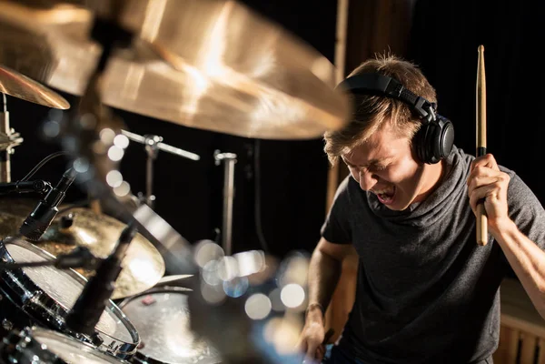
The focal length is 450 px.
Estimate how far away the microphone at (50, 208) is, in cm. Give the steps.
Edges: (75, 171), (25, 238)
Real span parallel to the image plane ≈ 13.5 cm
Span in the image = √((75 - 25)² + (238 - 171)²) = 84 px
Depth = focal length × real span / span in the image = 450 × 13.5 / 84 = 72.3 cm
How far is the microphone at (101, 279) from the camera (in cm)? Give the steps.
Edges: (132, 225), (76, 331)
Real span parallel to the image plane ≈ 13.6 cm
Span in the image = √((132 - 76)² + (331 - 225)²) = 120 px
Depth = focal length × real span / span in the image = 450 × 13.6 / 120 = 51.0 cm
